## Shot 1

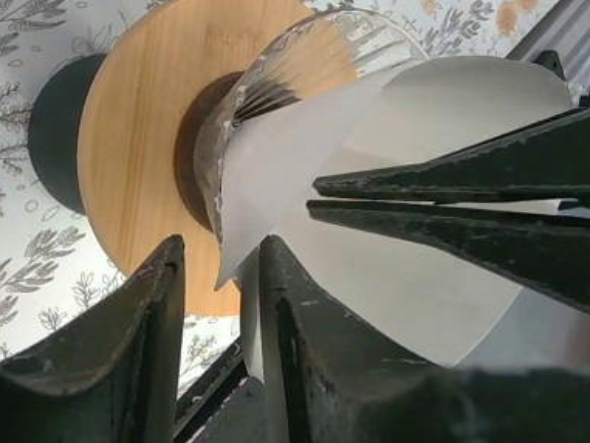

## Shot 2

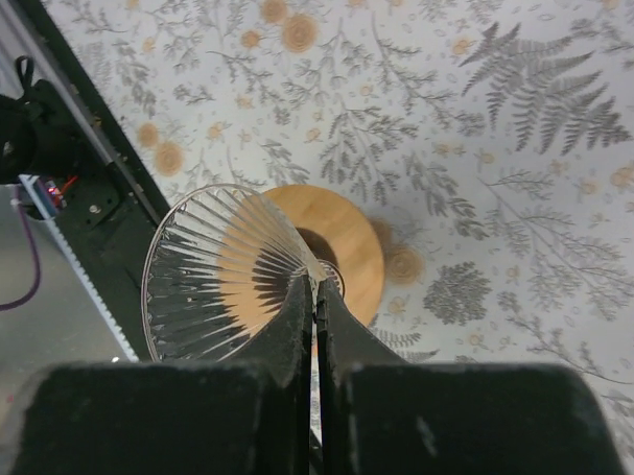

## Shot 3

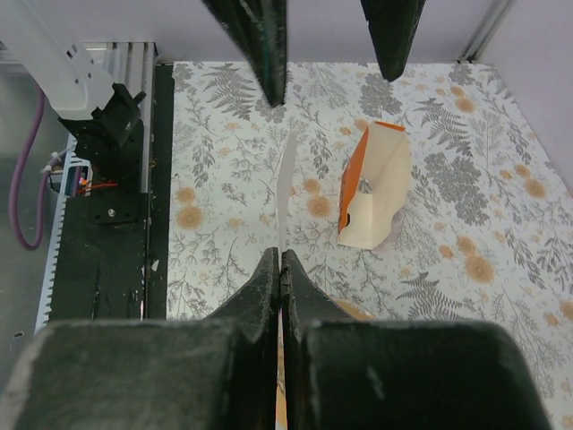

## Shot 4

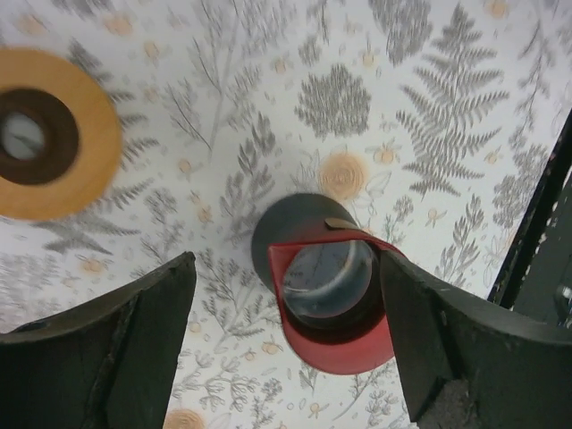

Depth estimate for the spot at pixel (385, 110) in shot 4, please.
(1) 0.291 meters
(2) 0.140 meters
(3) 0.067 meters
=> (1) 0.291 meters
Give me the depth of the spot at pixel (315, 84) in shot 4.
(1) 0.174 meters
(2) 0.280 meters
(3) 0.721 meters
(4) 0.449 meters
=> (2) 0.280 meters
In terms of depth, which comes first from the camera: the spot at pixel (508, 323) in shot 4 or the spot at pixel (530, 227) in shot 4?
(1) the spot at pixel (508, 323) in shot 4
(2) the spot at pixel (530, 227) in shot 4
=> (1) the spot at pixel (508, 323) in shot 4
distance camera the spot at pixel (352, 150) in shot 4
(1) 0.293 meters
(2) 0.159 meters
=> (1) 0.293 meters
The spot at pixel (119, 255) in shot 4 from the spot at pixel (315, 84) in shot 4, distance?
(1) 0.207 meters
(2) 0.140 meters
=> (1) 0.207 meters
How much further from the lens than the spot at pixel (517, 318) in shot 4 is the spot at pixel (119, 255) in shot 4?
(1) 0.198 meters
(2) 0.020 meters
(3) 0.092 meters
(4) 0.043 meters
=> (1) 0.198 meters
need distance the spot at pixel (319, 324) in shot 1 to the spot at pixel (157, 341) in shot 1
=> 0.025 meters
